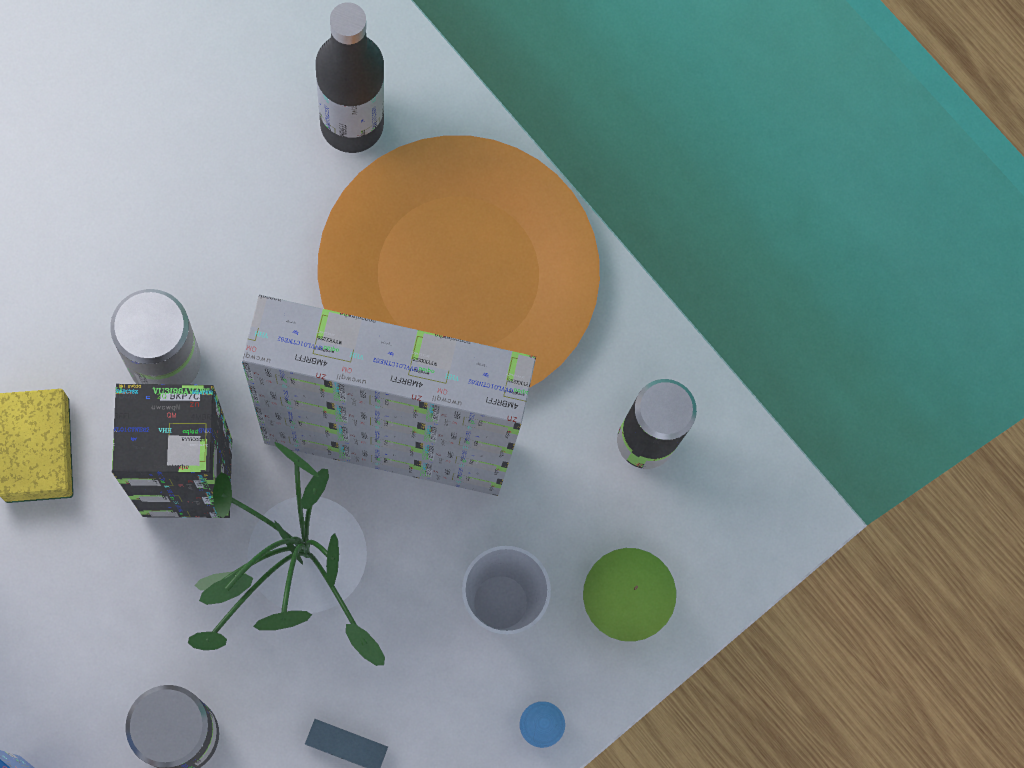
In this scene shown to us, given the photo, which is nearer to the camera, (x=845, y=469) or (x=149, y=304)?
(x=149, y=304)

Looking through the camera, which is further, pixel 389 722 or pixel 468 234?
pixel 468 234

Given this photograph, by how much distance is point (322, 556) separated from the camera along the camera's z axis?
1.62 metres

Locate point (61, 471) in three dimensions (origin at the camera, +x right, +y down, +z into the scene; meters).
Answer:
(-0.394, 0.077, 1.677)

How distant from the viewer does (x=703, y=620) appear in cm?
171.8

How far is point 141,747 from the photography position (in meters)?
1.54

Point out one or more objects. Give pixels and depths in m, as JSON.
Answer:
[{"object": "box", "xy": [170, 448], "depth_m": 1.515}, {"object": "sponge", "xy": [35, 446], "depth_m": 1.681}]

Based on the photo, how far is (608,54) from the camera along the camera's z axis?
1812 millimetres

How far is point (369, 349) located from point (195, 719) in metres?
0.35

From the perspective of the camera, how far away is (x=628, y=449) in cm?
170.9

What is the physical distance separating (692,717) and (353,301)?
84.2cm

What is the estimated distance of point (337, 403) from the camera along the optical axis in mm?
1510

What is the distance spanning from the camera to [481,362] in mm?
1454

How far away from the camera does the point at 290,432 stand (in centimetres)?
165.6

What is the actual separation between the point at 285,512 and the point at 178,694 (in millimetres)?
178

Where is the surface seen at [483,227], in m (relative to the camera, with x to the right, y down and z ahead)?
(-0.027, -0.146, 1.789)

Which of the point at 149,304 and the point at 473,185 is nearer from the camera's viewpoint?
the point at 149,304

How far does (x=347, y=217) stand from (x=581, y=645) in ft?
1.46
